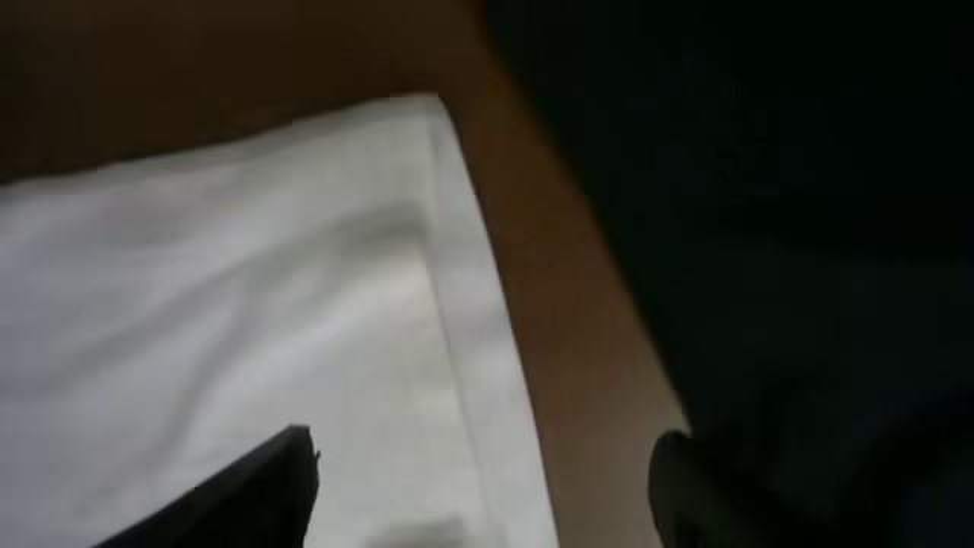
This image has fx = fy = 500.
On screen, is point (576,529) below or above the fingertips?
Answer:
Below.
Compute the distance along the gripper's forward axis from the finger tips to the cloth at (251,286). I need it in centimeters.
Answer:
Roughly 11.4 cm.
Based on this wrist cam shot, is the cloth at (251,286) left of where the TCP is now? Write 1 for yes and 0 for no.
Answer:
1
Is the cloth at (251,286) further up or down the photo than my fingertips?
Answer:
Up.
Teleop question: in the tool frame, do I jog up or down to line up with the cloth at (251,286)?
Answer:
Down.
